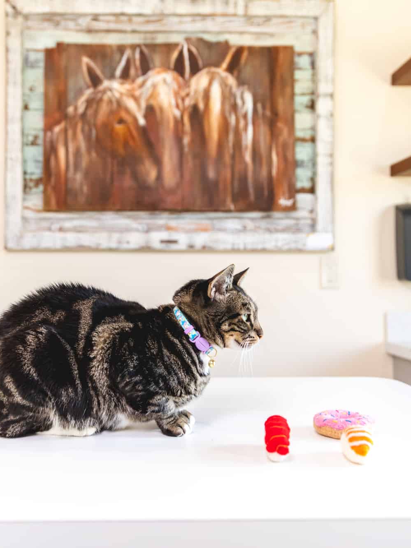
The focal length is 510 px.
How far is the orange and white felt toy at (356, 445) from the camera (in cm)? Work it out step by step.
Edge pixels: (358, 425), (358, 464)
True size ≈ 5.0 cm
Size in the image = 464 - 425 = 39 px
Distance from the camera = focal length · true size / size in the image = 510 · 5.0 / 39 = 65.4 cm
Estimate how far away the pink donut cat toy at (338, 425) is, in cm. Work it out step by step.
Edge pixels: (313, 422), (372, 422)
True size ≈ 8.9 cm
Size in the image = 372 - 313 = 59 px
Distance from the camera = focal length · true size / size in the image = 510 · 8.9 / 59 = 76.9 cm
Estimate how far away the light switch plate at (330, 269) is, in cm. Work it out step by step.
Edge pixels: (329, 253), (329, 289)
True size ≈ 14.8 cm
Size in the image = 289 - 253 = 36 px
Distance from the camera = focal length · true size / size in the image = 510 · 14.8 / 36 = 209.7 cm
